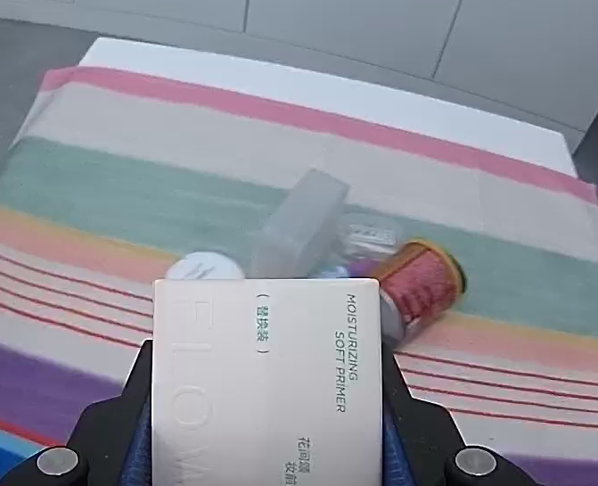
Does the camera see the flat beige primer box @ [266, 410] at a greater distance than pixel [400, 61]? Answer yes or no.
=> no
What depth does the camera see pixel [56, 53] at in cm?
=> around 123.5 cm
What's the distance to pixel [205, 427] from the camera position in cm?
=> around 9.1 cm
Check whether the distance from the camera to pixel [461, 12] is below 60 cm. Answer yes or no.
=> no
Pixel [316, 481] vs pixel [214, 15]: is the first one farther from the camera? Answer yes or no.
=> no
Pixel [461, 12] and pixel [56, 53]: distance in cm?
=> around 98.9 cm
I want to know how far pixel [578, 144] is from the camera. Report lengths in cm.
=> around 130.2 cm
